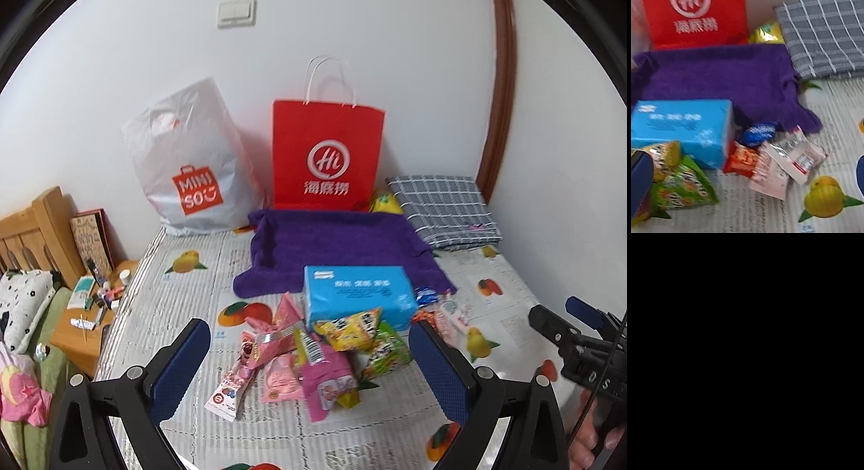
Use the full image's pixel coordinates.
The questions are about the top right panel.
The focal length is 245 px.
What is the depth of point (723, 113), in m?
0.336
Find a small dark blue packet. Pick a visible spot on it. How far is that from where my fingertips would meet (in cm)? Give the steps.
Where the fingertips would meet: at (757, 151), depth ≈ 12.9 cm
Small dark blue packet: at (760, 133), depth ≈ 34.3 cm
Ahead = object depth − fingertip depth = 34.3 − 12.9 = 21.4 cm
Right of the fingertips ≈ 0.5 cm
Down from the fingertips ≈ 3.4 cm
Total distance = √(ahead² + right² + down²) = √(21.4² + 0.5² + 3.4²) = 21.7 cm
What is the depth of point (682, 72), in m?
0.530
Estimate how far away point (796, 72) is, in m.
0.459
